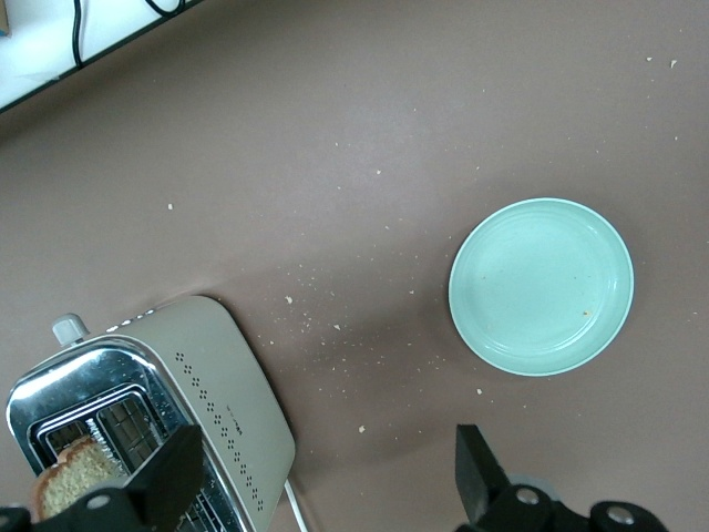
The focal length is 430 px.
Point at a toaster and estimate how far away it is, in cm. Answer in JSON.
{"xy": [175, 366], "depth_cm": 36.1}
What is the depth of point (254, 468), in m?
0.41
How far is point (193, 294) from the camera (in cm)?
51.7
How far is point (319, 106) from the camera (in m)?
0.47
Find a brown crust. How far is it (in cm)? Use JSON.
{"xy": [84, 442], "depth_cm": 35.6}
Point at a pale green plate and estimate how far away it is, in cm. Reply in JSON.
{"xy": [540, 288], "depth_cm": 48.4}
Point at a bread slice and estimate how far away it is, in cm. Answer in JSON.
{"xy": [82, 466], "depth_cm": 35.2}
